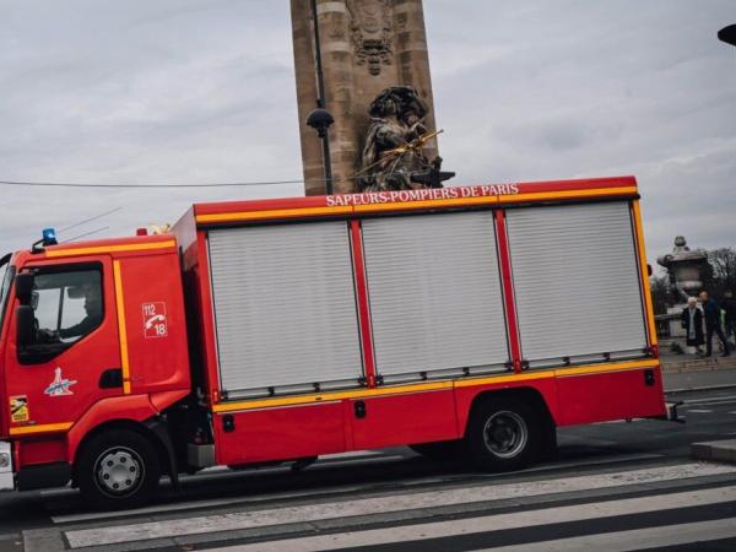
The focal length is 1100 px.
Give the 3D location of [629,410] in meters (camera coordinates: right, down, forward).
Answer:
(2.87, 1.47, 11.97)

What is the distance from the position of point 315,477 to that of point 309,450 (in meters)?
1.76

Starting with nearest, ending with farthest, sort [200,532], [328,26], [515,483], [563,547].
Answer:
[563,547]
[200,532]
[515,483]
[328,26]

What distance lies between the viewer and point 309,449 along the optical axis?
11.1m

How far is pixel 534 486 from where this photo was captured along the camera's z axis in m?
10.3

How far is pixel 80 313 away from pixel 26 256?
789 mm

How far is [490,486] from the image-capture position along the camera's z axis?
10.5 meters

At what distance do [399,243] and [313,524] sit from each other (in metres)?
3.63

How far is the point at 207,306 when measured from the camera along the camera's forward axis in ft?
36.5

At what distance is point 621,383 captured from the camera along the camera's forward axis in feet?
39.3

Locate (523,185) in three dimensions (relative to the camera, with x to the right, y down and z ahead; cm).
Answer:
(171, -99, 1205)

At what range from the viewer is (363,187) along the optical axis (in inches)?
1006

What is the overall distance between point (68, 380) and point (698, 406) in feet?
38.9

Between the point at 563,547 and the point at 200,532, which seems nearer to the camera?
the point at 563,547

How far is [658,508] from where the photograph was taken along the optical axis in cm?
864

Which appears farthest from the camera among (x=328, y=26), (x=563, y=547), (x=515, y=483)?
(x=328, y=26)

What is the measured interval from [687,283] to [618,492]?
23506mm

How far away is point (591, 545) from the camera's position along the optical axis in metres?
7.43

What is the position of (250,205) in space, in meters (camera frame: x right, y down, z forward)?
(-1.21, -0.73, 11.34)

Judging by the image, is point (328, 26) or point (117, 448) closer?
point (117, 448)

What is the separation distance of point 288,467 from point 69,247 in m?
4.67

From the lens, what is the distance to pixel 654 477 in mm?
10272
